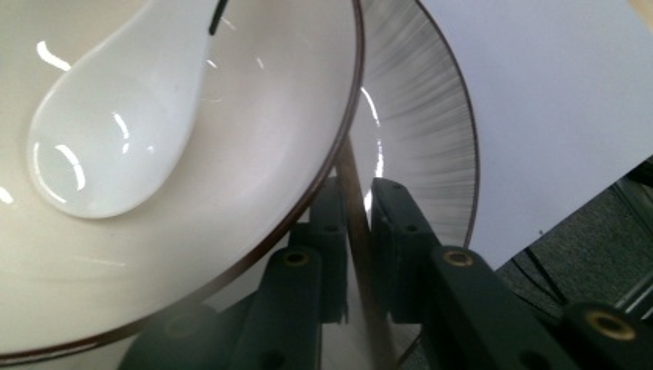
the surface at [501, 128] distance to camera: 6 inches
the surface at [376, 65] distance from lens: 5 inches
distant one of the surface at [484, 113], the surface at [26, 195]: the surface at [484, 113]
the surface at [572, 136] distance from viewpoint: 6 inches
the surface at [94, 252] depth estimate: 4 inches
the surface at [336, 215] depth (from camera): 3 inches
